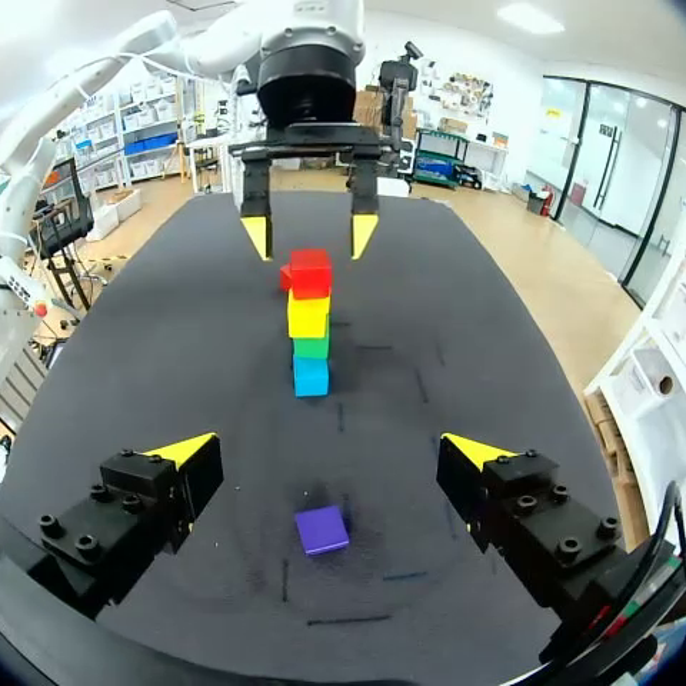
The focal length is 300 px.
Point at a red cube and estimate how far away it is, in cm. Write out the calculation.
Position in the image: (310, 267)
Opposite edges: (290, 274), (330, 274)
Size in the image = 330 - 290 = 40 px
Real size ≈ 3.1 cm
Distance from the camera = focal length * real size / size in the image = 300 * 3.1 / 40 = 23.2 cm
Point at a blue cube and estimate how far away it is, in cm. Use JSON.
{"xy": [310, 372], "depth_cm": 26.3}
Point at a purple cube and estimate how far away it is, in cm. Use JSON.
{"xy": [323, 535], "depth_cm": 16.4}
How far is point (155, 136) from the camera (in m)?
3.08
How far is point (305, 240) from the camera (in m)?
0.50
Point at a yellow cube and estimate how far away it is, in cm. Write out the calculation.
Position in the image: (307, 315)
Opposite edges: (287, 314), (327, 314)
Size in the image = 327 - 287 = 40 px
Real size ≈ 3.2 cm
Distance from the camera = focal length * real size / size in the image = 300 * 3.2 / 40 = 24.0 cm
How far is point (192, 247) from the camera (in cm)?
47.4
